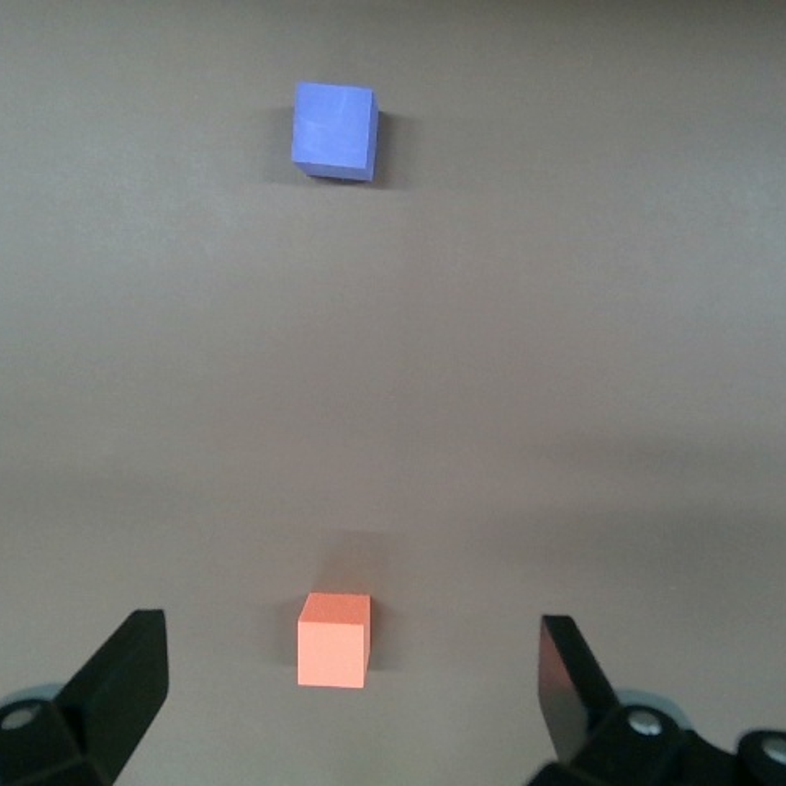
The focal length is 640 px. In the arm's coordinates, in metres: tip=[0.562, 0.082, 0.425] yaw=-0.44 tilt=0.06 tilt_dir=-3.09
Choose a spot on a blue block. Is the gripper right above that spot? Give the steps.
Blue block: pixel (336, 115)
Going straight down, the gripper lands at: (406, 394)
Error right in the image ≈ -0.049 m
Error up in the image ≈ 0.229 m
Image right, in the arm's axes = (cos(yaw), sin(yaw)) = (cos(-0.44), sin(-0.44)) = (0.905, -0.426)
Image up, in the arm's axes = (-sin(yaw), cos(yaw)) = (0.426, 0.905)
Move = error right × image right + error up × image up = -0.049 × (0.905, -0.426) + 0.229 × (0.426, 0.905) = (0.053, 0.228) m
Goal = tip + move = (0.562, 0.082) + (0.053, 0.228) = (0.615, 0.310) m
Distance to move = √(0.053² + 0.228²) = 0.234 m
Lined up (within 0.02 m)? 0.234 ≥ 0.02, so no
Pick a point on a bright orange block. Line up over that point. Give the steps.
Bright orange block: pixel (336, 621)
Going straight down, the gripper lands at: (406, 394)
Error right in the image ≈ -0.065 m
Error up in the image ≈ -0.201 m
Image right, in the arm's axes = (cos(yaw), sin(yaw)) = (cos(-0.44), sin(-0.44)) = (0.905, -0.426)
Image up, in the arm's axes = (-sin(yaw), cos(yaw)) = (0.426, 0.905)
Move = error right × image right + error up × image up = -0.065 × (0.905, -0.426) + (-0.201) × (0.426, 0.905) = (-0.144, -0.154) m
Goal = tip + move = (0.562, 0.082) + (-0.144, -0.154) = (0.418, -0.072) m
Distance to move = √((-0.144)² + (-0.154)²) = 0.211 m
Lined up to begin with (within 0.02 m)? 0.211 ≥ 0.02, so no
